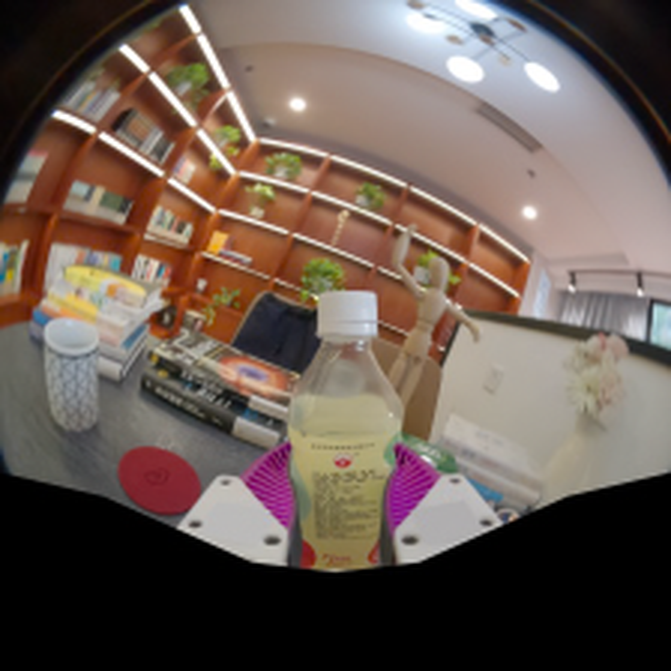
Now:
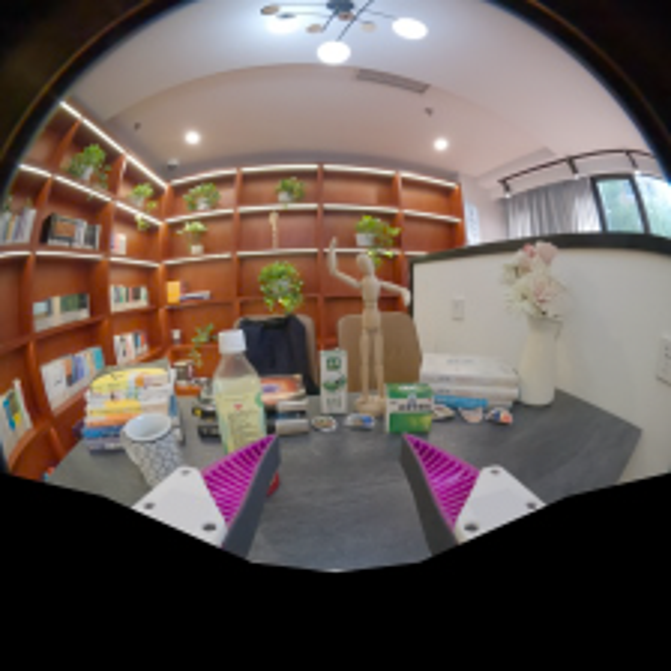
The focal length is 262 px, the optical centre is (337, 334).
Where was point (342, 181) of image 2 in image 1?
[423, 210]
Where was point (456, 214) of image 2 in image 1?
[517, 289]
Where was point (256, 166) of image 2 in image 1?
[347, 159]
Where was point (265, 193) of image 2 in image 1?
[345, 189]
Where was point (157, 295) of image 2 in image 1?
[200, 238]
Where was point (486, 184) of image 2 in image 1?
[555, 270]
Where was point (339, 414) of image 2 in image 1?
hidden
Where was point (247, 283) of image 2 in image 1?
[290, 267]
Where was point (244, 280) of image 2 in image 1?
[289, 263]
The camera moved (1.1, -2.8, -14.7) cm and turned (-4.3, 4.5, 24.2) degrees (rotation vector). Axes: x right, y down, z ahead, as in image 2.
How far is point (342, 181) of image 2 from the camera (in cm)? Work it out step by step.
Same point in image 1: (423, 210)
Lens distortion: too large to triangulate
Estimated depth: about 240.3 cm
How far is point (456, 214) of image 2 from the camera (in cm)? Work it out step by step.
Same point in image 1: (517, 289)
Lens distortion: too large to triangulate
Estimated depth: about 253.5 cm
